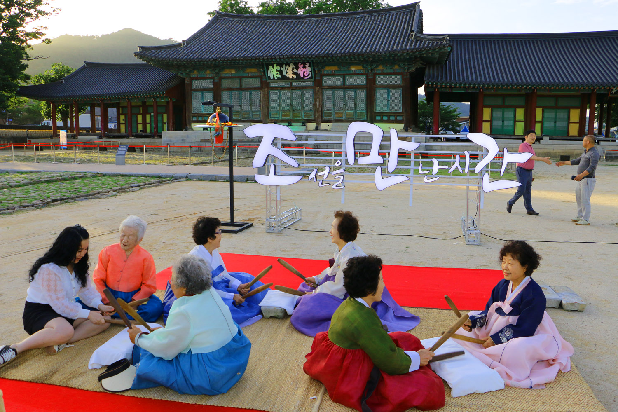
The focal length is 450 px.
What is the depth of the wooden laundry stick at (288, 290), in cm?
385.7
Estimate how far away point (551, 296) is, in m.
4.199
